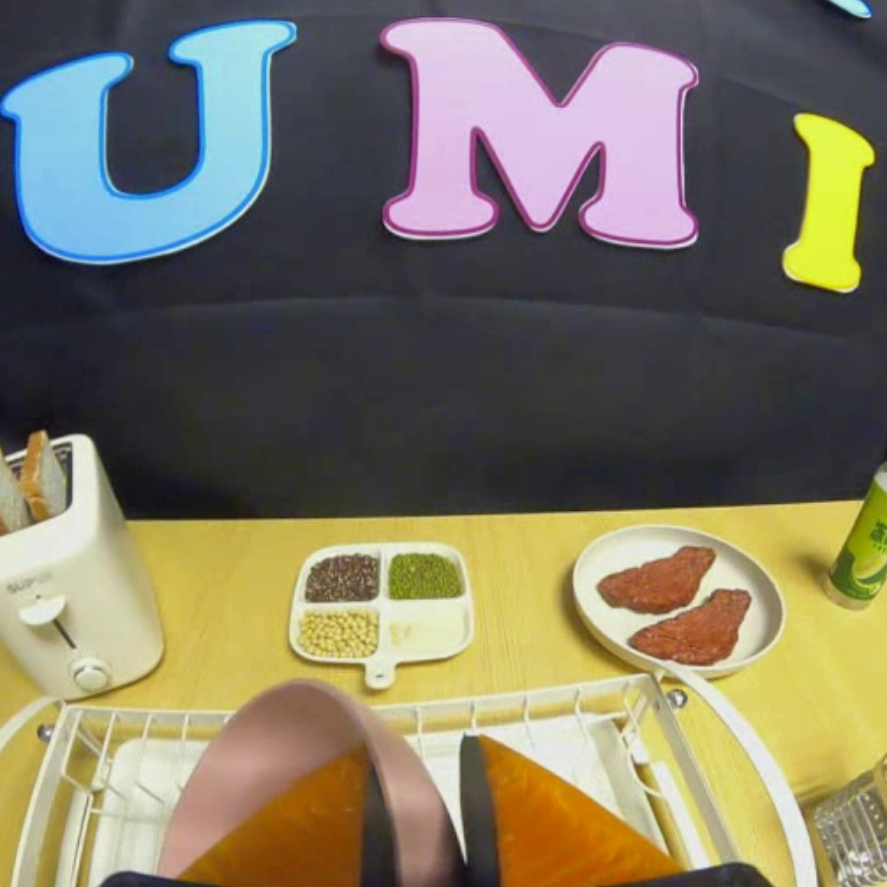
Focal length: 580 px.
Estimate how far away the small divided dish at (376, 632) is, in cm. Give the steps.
Actual size ≈ 15.8 cm
Edges: (289, 618), (472, 613)
Size in pixels = √((472 − 289)² + (618 − 613)²) = 183 px
Depth = focal length × actual size ÷ size in pixels = 580 × 15.8 ÷ 183 = 50.1 cm
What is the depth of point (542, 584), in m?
0.531
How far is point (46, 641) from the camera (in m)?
0.334
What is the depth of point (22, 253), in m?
0.429
